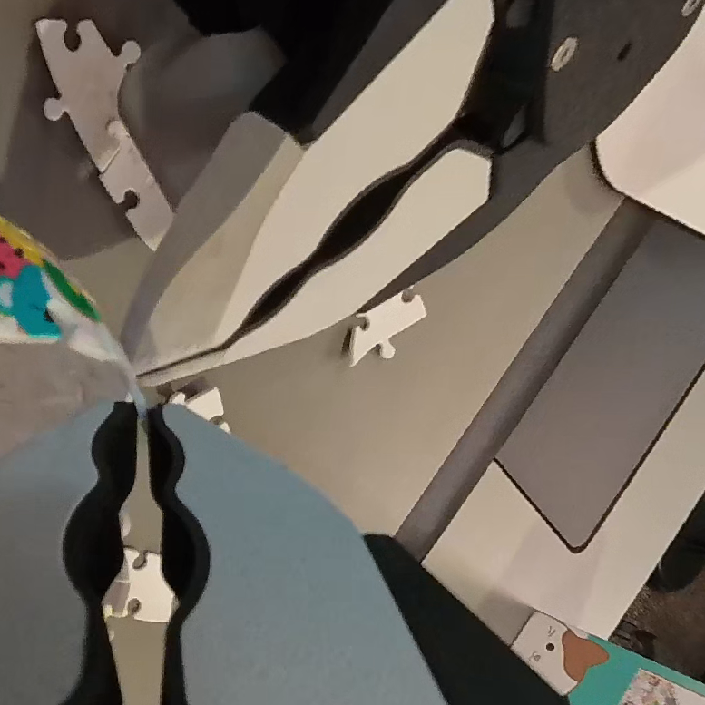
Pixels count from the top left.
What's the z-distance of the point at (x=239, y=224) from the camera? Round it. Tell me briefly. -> 5in.
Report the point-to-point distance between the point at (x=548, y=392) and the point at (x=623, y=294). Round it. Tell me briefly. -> Close to 2in.
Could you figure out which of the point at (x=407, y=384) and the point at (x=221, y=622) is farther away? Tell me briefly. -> Probably the point at (x=407, y=384).
